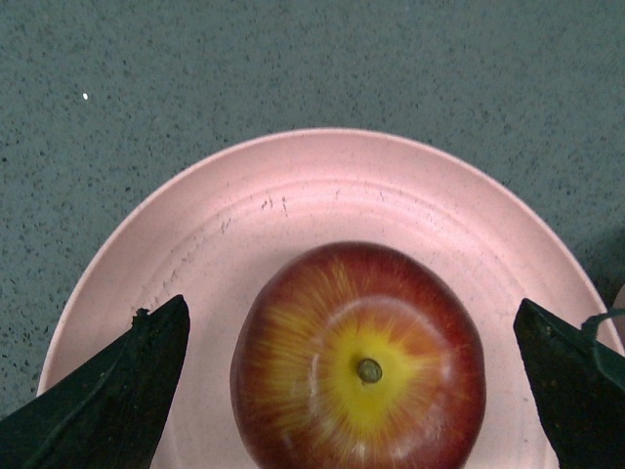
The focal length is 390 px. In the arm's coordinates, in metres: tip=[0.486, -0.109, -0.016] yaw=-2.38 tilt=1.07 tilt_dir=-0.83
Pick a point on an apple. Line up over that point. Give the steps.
Apple: pixel (356, 370)
Where the gripper would land: (351, 311)
Error right in the picture ≈ 0.001 m
Error up in the picture ≈ -0.013 m
Picture right, in the arm's axes = (cos(yaw), sin(yaw)) = (cos(-2.38), sin(-2.38)) = (-0.724, -0.690)
Picture up, in the arm's axes = (-sin(yaw), cos(yaw)) = (0.690, -0.724)
Move = error right * picture right + error up * picture up = 0.001 * (-0.724, -0.690) + (-0.013) * (0.690, -0.724) = (-0.010, 0.009) m
Target = tip + move = (0.486, -0.109) + (-0.010, 0.009) = (0.476, -0.100) m
Length of the move = sqrt((-0.010)^2 + 0.009^2) = 0.013 m
Lined up before the move (within 0.02 m)? 0.013 < 0.02, so yes
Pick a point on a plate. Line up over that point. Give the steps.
Plate: pixel (276, 195)
Where the gripper would land: (351, 311)
Error right in the picture ≈ -0.025 m
Error up in the picture ≈ 0.076 m
Picture right, in the arm's axes = (cos(yaw), sin(yaw)) = (cos(-2.38), sin(-2.38)) = (-0.724, -0.690)
Picture up, in the arm's axes = (-sin(yaw), cos(yaw)) = (0.690, -0.724)
Move = error right * picture right + error up * picture up = -0.025 * (-0.724, -0.690) + 0.076 * (0.690, -0.724) = (0.071, -0.038) m
Target = tip + move = (0.486, -0.109) + (0.071, -0.038) = (0.557, -0.147) m
Length of the move = sqrt(0.071^2 + (-0.038)^2) = 0.081 m
Lined up before the move (within 0.02 m)? 0.081 >= 0.02, so no
